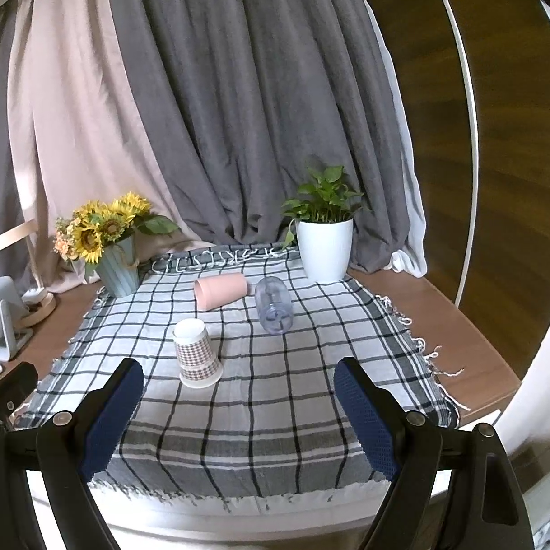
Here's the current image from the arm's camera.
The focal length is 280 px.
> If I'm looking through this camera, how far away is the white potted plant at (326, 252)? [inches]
approx. 24.0in
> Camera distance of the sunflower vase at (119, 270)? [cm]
approx. 70.0cm
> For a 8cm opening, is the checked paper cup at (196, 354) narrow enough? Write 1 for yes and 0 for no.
1
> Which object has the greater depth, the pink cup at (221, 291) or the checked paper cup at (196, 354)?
the pink cup
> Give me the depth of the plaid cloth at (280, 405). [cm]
approx. 36.2cm
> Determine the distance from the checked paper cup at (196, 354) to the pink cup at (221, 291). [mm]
approx. 224mm
